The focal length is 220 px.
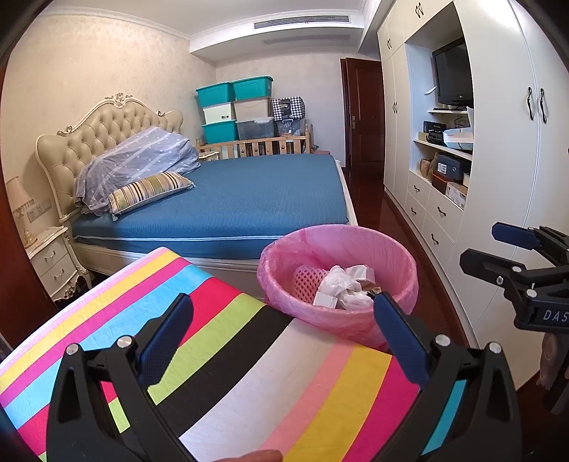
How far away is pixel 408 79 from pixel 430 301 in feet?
6.054

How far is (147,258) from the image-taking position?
392 millimetres

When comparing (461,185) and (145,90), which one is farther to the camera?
(145,90)

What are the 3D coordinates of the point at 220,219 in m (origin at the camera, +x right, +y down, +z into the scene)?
(-0.261, -0.058, 0.868)

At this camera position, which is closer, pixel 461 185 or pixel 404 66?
pixel 461 185

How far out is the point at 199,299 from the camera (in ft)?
0.972

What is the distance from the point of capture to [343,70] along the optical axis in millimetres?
2897

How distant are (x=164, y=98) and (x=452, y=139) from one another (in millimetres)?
3203

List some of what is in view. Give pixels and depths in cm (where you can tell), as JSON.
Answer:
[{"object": "pink bag", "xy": [338, 284], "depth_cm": 32.1}, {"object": "pink foam net", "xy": [308, 279]}, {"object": "striped table", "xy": [228, 359], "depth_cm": 21.1}]

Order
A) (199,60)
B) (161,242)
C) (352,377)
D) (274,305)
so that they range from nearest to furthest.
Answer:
(352,377)
(274,305)
(161,242)
(199,60)

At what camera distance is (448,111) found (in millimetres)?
1129

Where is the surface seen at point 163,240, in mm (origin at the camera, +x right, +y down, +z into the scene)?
(-576, 31, 929)

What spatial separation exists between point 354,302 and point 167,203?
114.1 centimetres

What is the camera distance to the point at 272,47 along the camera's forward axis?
2842 mm

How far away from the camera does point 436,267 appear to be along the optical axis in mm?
1262

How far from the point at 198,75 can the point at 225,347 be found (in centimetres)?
414.6

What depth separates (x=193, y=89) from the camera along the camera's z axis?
2777mm

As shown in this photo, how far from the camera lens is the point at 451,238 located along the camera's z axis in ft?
3.486
